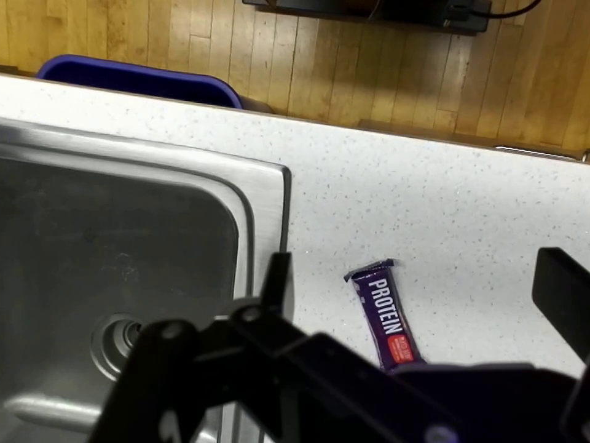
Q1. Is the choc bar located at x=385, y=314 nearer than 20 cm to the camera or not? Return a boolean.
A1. false

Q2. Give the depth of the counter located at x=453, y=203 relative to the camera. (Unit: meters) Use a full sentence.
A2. The camera is separated from the counter located at x=453, y=203 by 0.409 m.

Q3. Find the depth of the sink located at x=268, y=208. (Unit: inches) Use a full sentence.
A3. The estimated depth of the sink located at x=268, y=208 from the camera is 17.2 in.

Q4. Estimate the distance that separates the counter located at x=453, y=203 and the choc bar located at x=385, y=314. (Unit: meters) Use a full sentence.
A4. The distance from the counter located at x=453, y=203 to the choc bar located at x=385, y=314 is 0.125 m.

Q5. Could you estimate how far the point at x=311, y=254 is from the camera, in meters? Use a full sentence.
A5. The distance from the camera to the point at x=311, y=254 is 0.445 m.

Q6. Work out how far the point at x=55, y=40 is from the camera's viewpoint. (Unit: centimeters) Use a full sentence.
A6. From the viewpoint of this photo, the point at x=55, y=40 is 132.0 cm away.

